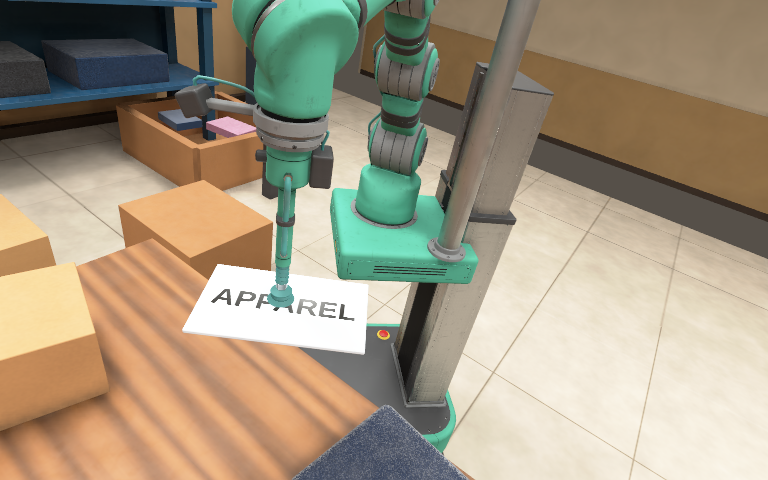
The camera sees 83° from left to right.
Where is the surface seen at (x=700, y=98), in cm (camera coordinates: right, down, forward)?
(294.6, -131.7, 407.0)

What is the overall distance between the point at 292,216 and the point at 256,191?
2.542 metres

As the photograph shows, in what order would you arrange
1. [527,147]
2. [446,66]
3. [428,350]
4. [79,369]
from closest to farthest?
[79,369] → [527,147] → [428,350] → [446,66]

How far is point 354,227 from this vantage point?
102.1cm

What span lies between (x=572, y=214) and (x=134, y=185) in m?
3.127

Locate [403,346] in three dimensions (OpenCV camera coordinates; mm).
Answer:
(66, 359, 1473)

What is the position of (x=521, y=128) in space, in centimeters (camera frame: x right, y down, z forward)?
(29.1, -23.6, 92.7)

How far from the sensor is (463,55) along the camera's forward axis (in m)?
5.191

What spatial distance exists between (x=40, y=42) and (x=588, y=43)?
4593mm

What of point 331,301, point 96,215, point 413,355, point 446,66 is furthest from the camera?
point 446,66

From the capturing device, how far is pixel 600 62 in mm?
4434

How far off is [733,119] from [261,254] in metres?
4.389

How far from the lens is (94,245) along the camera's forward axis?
7.082ft

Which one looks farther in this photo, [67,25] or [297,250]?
[67,25]

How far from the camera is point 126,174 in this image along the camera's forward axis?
9.086ft

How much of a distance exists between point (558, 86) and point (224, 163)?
12.127 ft

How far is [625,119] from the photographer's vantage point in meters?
4.471

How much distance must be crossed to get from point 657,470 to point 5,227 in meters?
2.707

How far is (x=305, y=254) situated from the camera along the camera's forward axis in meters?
2.405

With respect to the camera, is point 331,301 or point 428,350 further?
point 428,350

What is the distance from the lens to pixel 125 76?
2683 millimetres

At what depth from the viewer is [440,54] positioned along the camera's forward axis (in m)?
5.349

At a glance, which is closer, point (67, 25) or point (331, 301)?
point (331, 301)
